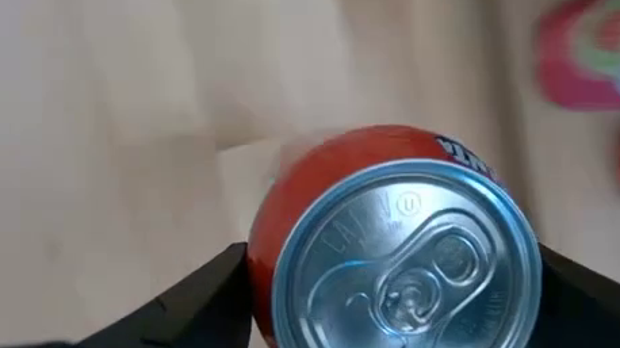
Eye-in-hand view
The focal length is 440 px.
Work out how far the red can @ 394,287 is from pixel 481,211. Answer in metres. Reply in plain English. Straight line: 0.022 m.
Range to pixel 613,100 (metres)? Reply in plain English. Close to 0.220 m.
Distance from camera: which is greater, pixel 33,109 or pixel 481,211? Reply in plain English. Pixel 33,109 is further away.
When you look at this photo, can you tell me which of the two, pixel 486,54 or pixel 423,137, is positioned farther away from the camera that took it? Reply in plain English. Probably pixel 486,54.
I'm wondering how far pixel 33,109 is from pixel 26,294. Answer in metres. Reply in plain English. Around 0.094 m, point to point.
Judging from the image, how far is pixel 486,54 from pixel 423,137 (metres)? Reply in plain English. I get 0.224 m.
